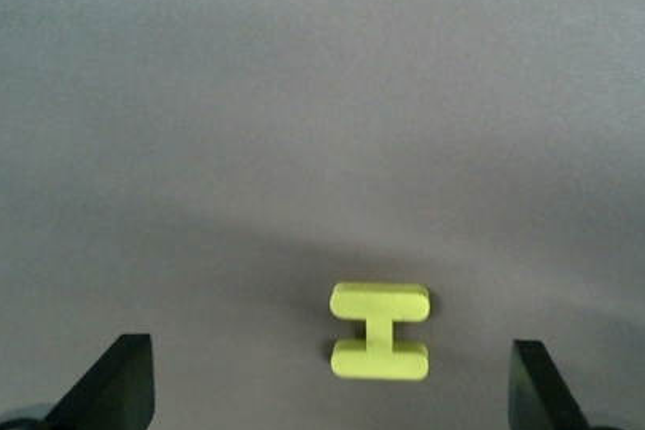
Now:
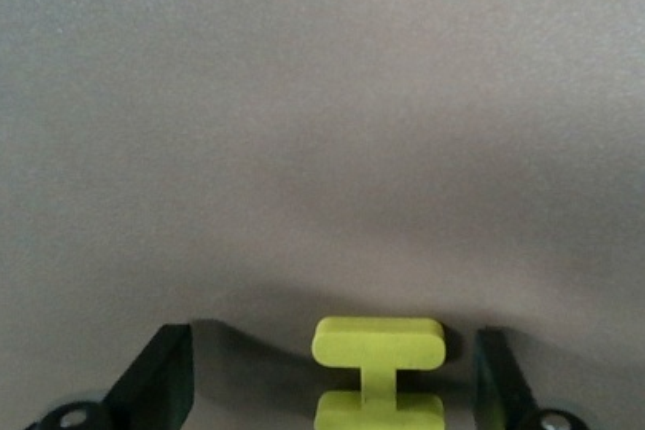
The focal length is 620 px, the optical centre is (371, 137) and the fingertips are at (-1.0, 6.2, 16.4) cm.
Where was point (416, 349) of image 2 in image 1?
[407, 305]
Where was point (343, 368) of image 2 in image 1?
[353, 319]
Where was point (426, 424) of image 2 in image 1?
[414, 363]
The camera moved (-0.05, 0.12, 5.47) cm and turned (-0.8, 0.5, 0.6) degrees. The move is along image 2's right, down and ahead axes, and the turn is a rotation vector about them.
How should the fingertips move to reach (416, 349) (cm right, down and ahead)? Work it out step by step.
Match in image 1: (407, 305)
Lens distortion: small
With the camera's turn undone = (407, 305) rotated by (0.8, -0.5, -0.6) degrees = (403, 295)
Parallax in y = 295 - 349 = -54 px
Pixels from centre = 295 - 137 = 158 px
Depth = (focal length · move down - pixels from centre · move ahead) / parallax = (620 · 0.12 - 158 · 5.47) / (-54) = (74.4 - 864.26) / (-54) = -789.86 / (-54) = 14.6 cm
Right of the camera = (x - centre x) · depth / focal length = (416 - 371) · 14.6 / 620 = 1.1 cm
Down from the camera = (y - centre y) · depth / focal length = (349 - 137) · 14.6 / 620 = 5.0 cm
From the fingertips = (right, down, depth) - fingertips = (1.1, 5.0, 14.6) - (-1.0, 6.2, 16.4) = (2.1, -1.2, -1.8) cm
If I closed now, would that point be between the fingertips? maybe
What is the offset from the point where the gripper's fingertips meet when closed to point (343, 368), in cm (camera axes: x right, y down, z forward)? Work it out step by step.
Match in image 1: (353, 319)
Lens distortion: small
With the camera's turn undone = (353, 319) rotated by (0.8, -0.5, -0.6) degrees = (350, 310)
Parallax in y = 310 - 368 = -58 px
Pixels from centre = 310 - 137 = 173 px
Depth = (focal length · move down - pixels from centre · move ahead) / parallax = (620 · 0.12 - 173 · 5.47) / (-58) = (74.4 - 946.31) / (-58) = -871.91 / (-58) = 15.0 cm
Right of the camera = (x - centre x) · depth / focal length = (343 - 371) · 15.0 / 620 = -0.7 cm
Down from the camera = (y - centre y) · depth / focal length = (368 - 137) · 15.0 / 620 = 5.6 cm
From the fingertips = (right, down, depth) - fingertips = (-0.7, 5.6, 15.0) - (-1.0, 6.2, 16.4) = (0.3, -0.6, -1.4) cm
If I closed now, would that point be between the fingertips? yes
